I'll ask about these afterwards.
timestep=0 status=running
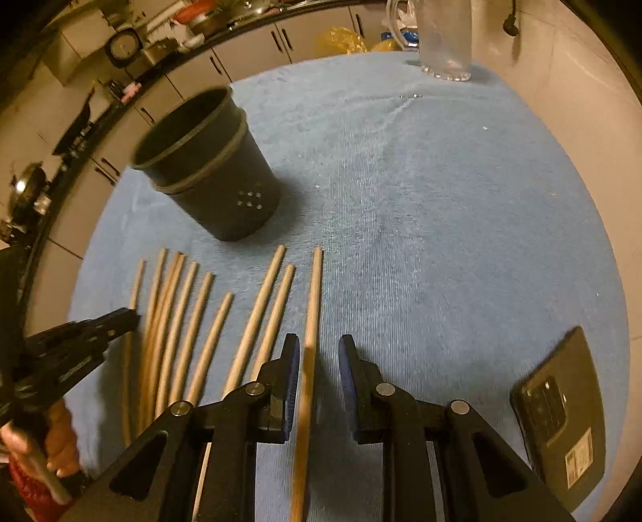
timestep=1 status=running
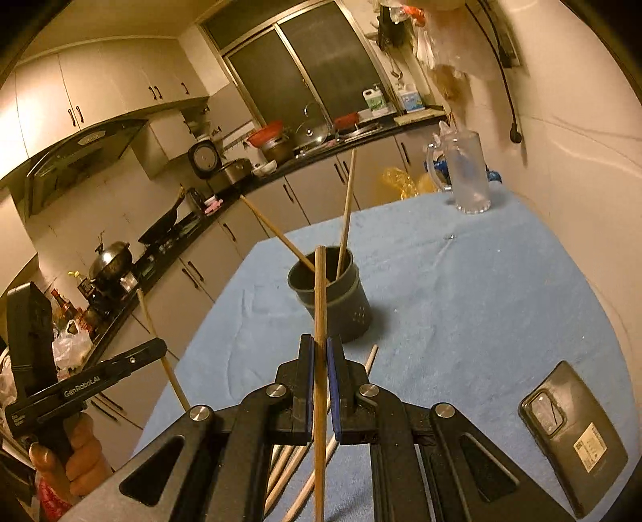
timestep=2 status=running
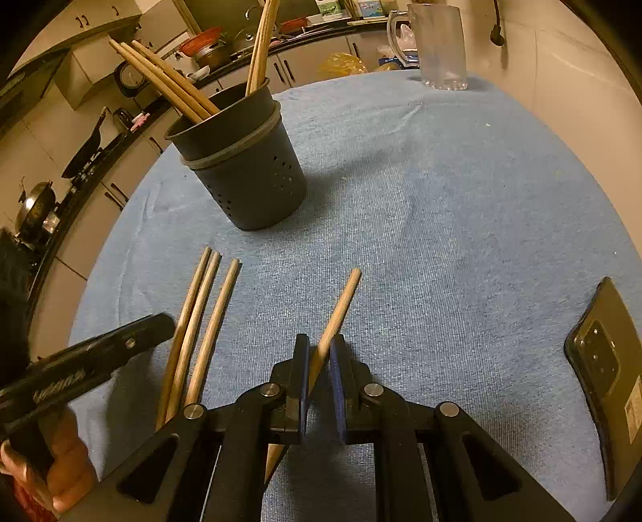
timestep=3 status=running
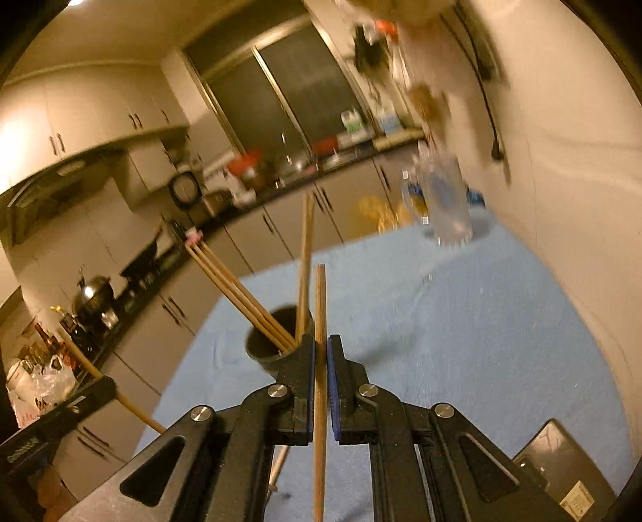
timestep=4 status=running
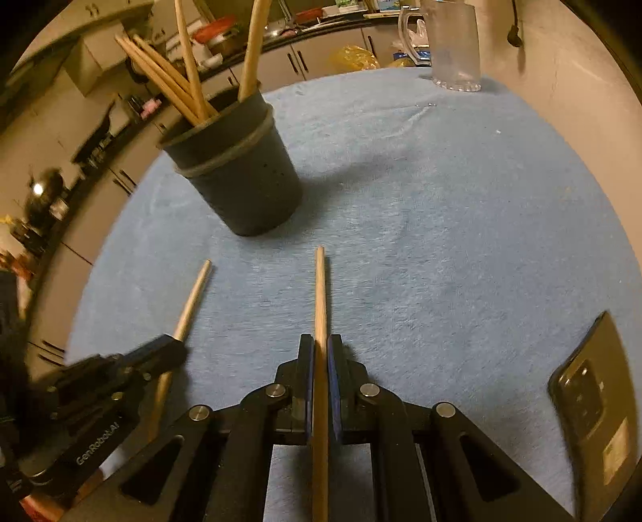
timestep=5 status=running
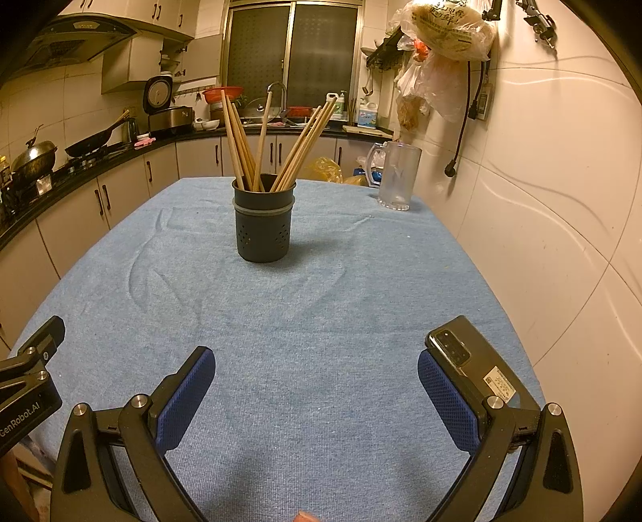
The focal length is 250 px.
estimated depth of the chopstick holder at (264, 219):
11 inches
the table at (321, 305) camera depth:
11 inches
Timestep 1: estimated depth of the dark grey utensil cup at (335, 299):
10 inches
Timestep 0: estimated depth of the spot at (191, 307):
7 inches
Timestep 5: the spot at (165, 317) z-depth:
9 inches
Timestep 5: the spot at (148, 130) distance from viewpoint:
49 inches
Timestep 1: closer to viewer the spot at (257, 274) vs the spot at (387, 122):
the spot at (257, 274)
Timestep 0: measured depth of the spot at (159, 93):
35 inches
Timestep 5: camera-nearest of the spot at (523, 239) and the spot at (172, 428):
the spot at (172, 428)
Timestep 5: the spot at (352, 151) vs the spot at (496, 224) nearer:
the spot at (496, 224)
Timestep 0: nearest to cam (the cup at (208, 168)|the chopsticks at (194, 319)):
the cup
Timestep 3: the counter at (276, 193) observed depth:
57 inches
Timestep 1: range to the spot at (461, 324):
10 inches
